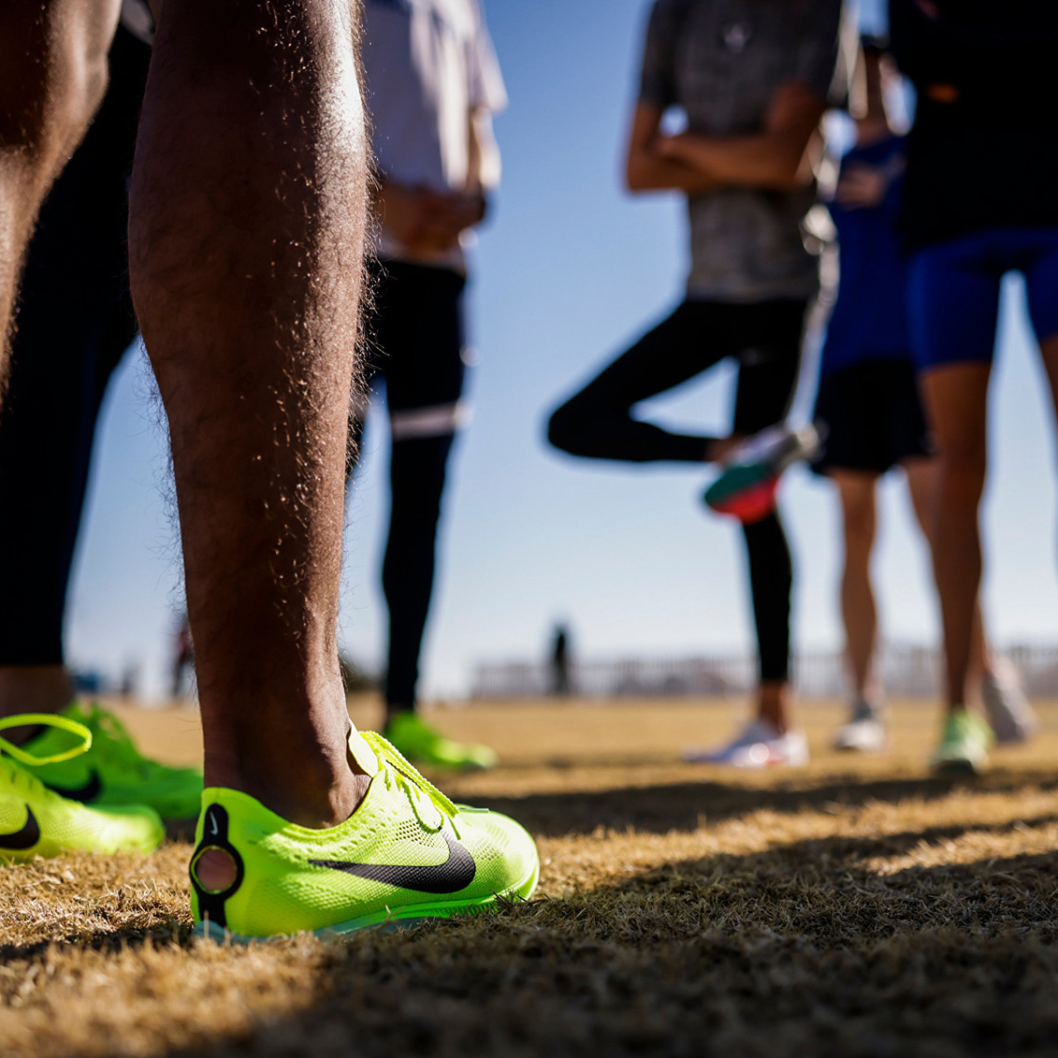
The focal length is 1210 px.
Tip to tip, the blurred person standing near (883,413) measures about 1.6 m.
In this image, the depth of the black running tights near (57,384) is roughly 1.3 m.
